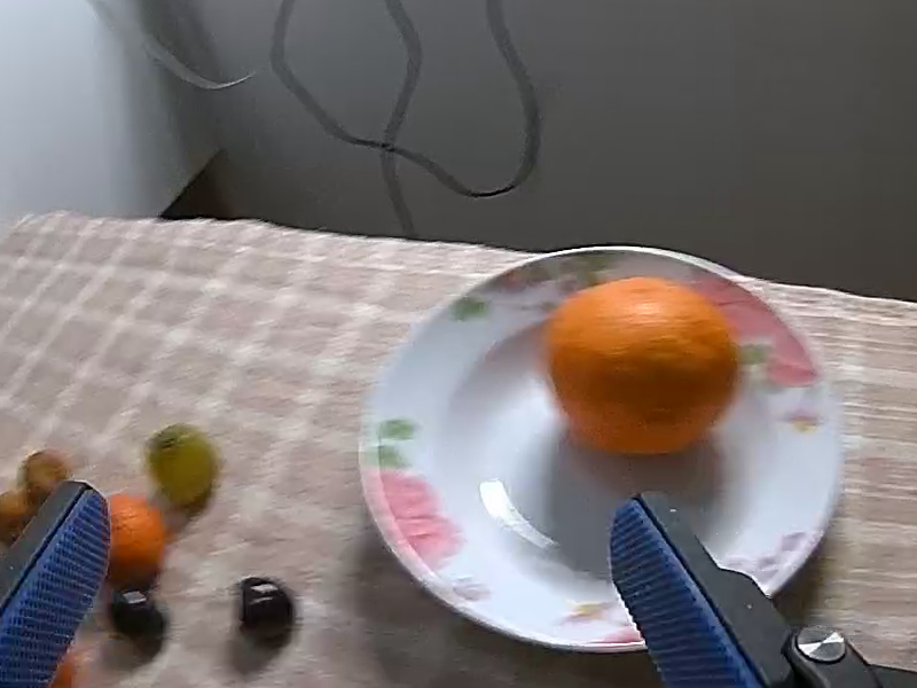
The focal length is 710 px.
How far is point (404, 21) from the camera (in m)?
0.578
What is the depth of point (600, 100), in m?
0.574
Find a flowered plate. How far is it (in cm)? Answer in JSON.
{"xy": [479, 493], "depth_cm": 25.9}
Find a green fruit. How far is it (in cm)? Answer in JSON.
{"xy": [180, 458], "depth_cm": 28.9}
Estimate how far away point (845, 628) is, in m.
0.181
